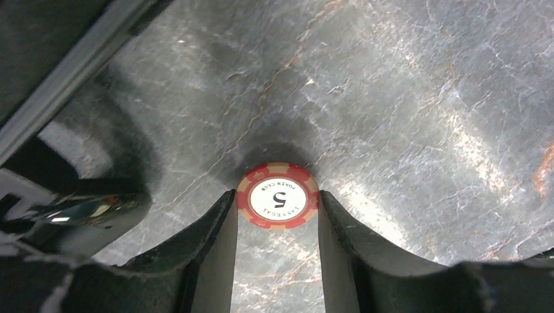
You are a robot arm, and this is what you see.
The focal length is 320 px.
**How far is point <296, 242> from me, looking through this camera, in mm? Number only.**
183

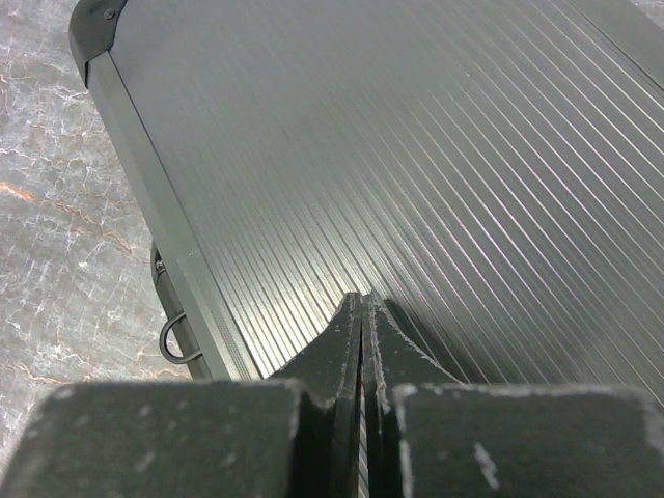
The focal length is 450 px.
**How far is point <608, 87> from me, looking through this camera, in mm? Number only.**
145

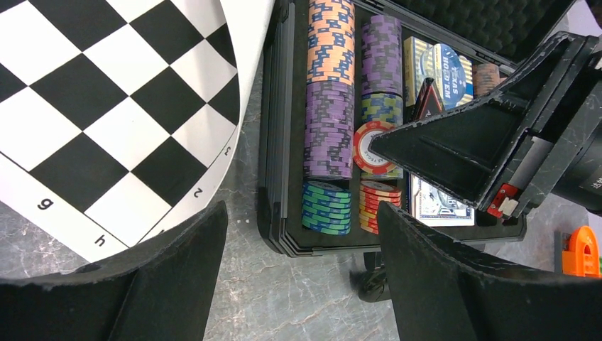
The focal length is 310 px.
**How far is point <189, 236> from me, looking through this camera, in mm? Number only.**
100

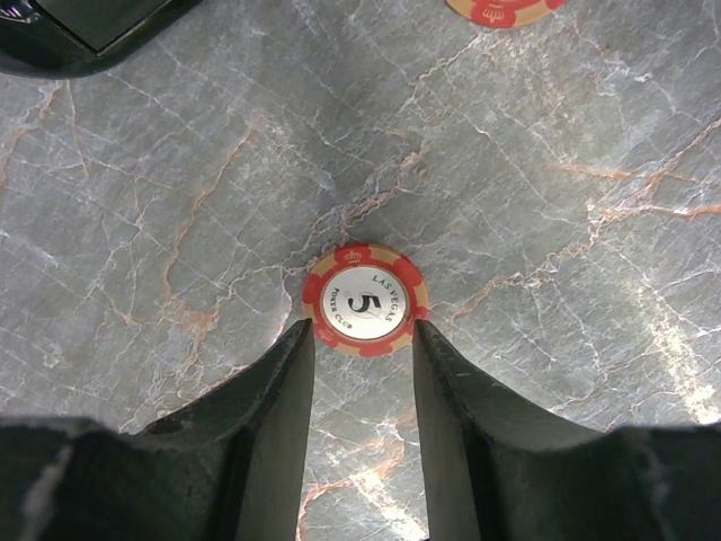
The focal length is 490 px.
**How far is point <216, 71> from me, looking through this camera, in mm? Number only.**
128

